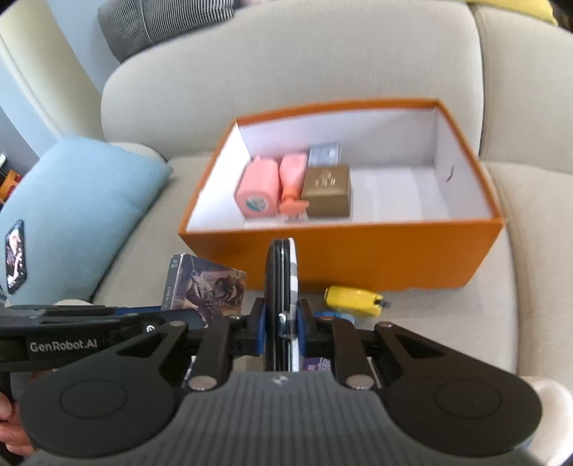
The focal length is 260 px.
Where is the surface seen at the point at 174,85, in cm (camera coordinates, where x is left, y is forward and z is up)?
(23.2, 45.5, 33.6)

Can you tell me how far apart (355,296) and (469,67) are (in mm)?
395

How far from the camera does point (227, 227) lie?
31.6 cm

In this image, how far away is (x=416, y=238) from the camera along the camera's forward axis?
0.606ft

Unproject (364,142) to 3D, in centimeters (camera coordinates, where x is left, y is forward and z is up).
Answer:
(-11.2, 34.0, 14.2)

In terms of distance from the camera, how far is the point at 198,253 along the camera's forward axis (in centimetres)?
25.4

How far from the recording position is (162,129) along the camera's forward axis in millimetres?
539

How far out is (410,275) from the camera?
227mm

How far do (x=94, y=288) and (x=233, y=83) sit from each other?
1.510 ft

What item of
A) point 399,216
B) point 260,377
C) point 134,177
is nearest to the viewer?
point 260,377

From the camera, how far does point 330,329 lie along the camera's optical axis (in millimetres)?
92

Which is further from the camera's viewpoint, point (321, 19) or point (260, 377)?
point (321, 19)

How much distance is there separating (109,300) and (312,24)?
579 mm

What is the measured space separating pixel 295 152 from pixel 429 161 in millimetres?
198

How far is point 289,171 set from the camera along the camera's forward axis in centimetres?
34.1

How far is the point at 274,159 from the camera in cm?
39.1

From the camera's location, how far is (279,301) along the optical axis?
122 mm

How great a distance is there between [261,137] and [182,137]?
0.936 feet

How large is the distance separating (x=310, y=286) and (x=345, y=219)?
0.350 feet

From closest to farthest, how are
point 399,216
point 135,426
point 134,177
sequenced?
1. point 135,426
2. point 399,216
3. point 134,177

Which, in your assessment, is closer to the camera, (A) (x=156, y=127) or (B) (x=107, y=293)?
(B) (x=107, y=293)

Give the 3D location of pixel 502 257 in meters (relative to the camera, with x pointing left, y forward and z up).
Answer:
(-0.262, 0.237, -0.016)
